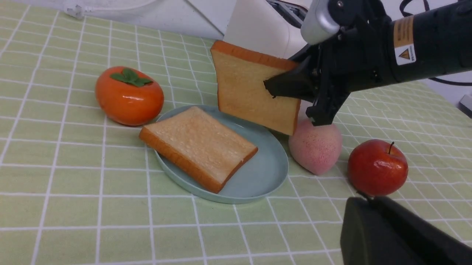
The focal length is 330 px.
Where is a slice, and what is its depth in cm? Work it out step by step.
Pixel: (208, 151)
Endpoints: (166, 118), (236, 171)
Apparent size = √((236 - 166)² + (171 - 118)²) = 88 px
Real size ≈ 10.9 cm
Distance = focal length · real size / apparent size = 330 · 10.9 / 88 = 40.9 cm
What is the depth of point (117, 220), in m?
0.32
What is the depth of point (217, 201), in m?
0.37
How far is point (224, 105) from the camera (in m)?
0.47
